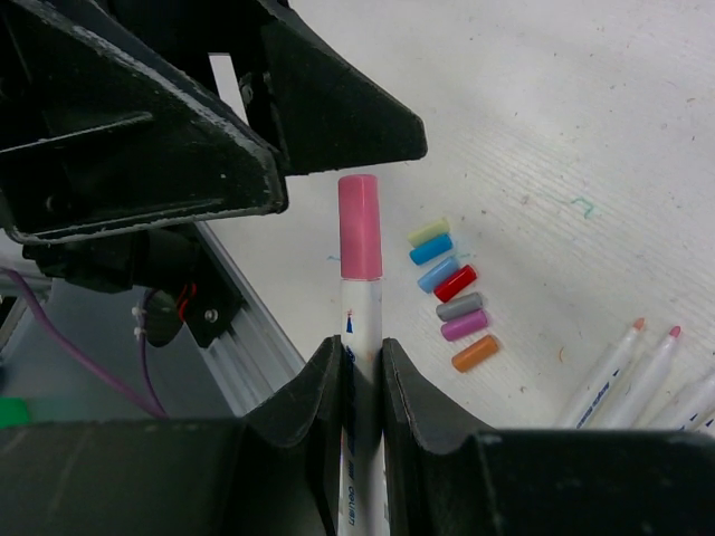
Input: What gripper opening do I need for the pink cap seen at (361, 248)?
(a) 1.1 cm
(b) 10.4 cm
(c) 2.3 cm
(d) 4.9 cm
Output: (a) 1.1 cm
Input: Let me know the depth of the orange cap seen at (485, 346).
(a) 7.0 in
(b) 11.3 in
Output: (b) 11.3 in
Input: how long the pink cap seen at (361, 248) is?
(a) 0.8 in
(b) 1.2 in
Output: (b) 1.2 in
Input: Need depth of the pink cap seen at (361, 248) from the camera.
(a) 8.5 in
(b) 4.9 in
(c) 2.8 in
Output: (b) 4.9 in
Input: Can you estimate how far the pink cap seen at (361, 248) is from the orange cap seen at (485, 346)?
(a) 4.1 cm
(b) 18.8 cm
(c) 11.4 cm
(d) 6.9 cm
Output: (b) 18.8 cm
